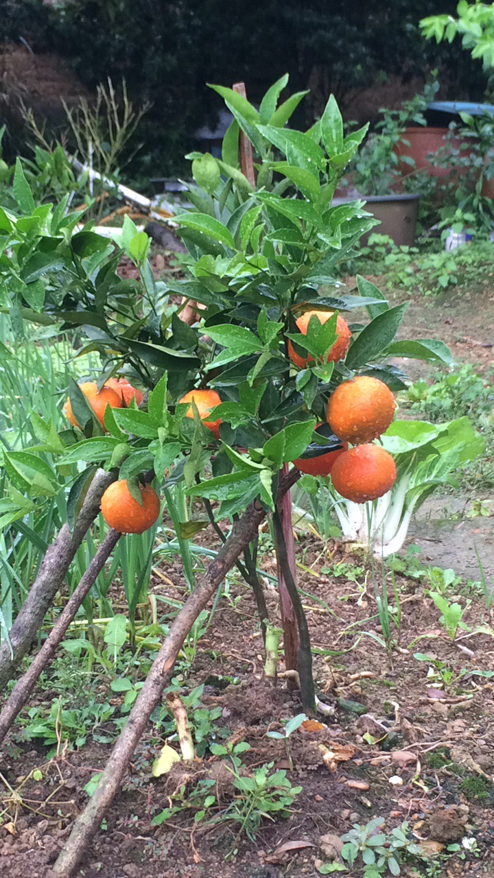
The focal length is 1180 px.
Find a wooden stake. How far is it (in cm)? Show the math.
Pixel: (283, 588)
Edge pixels: (285, 464), (290, 689)
Size in the image = sqrt((290 - 285)^2 + (689 - 464)^2) = 225 px
Physical size: about 24.2 cm
Distance from the camera = focal length * physical size / size in the image = 1180 * 24.2 / 225 = 126.9 cm
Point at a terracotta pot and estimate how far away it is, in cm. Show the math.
Pixel: (426, 149)
Edge pixels: (394, 147), (471, 153)
Size in the image = sqrt((471 - 394)^2 + (153 - 147)^2) = 77 px
Physical size: about 29.6 cm
Distance from the camera = focal length * physical size / size in the image = 1180 * 29.6 / 77 = 453.6 cm
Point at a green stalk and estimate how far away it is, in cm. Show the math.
Pixel: (300, 621)
Edge pixels: (276, 509), (313, 715)
Size in the image = sqrt((313 - 276)^2 + (715 - 509)^2) = 209 px
Physical size: about 21.5 cm
Distance from the camera = focal length * physical size / size in the image = 1180 * 21.5 / 209 = 121.4 cm
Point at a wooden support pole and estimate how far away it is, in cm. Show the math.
Pixel: (245, 145)
Edge pixels: (238, 82), (254, 188)
Size in the image = sqrt((254 - 238)^2 + (188 - 82)^2) = 107 px
Physical size: about 10.9 cm
Distance from the camera = focal length * physical size / size in the image = 1180 * 10.9 / 107 = 120.2 cm
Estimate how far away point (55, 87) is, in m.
5.288
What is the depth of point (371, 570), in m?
1.643
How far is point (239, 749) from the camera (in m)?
1.206
